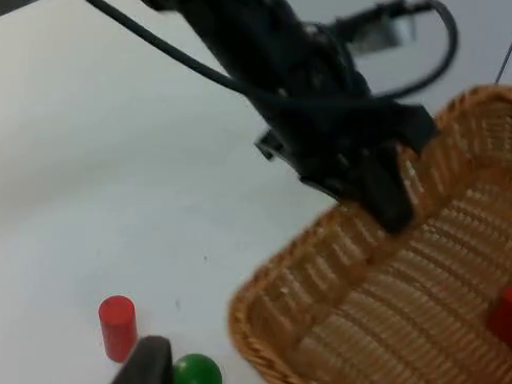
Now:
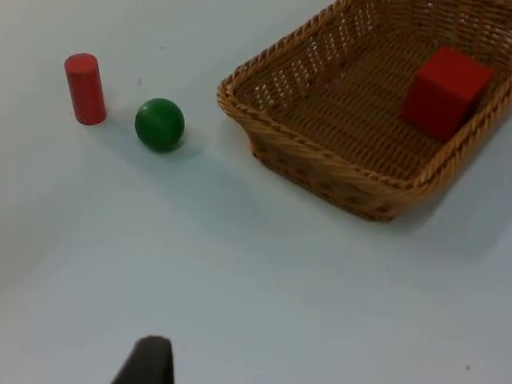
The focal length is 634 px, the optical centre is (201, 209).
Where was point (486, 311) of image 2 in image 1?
out of view
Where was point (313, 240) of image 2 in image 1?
out of view
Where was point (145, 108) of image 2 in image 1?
[181, 364]
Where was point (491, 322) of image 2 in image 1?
out of view
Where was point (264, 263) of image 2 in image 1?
out of view
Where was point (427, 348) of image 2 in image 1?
out of view
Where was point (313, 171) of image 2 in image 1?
out of view
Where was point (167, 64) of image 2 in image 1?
[208, 278]
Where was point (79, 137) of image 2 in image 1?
[108, 376]
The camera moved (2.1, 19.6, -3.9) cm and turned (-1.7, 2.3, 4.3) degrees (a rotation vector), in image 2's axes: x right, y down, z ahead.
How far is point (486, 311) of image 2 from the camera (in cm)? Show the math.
Match in image 1: out of view, so can't triangulate
Estimated depth ~ 44.8 cm
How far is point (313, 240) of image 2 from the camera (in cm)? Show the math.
Match in image 1: out of view, so can't triangulate
Estimated depth ~ 49.2 cm
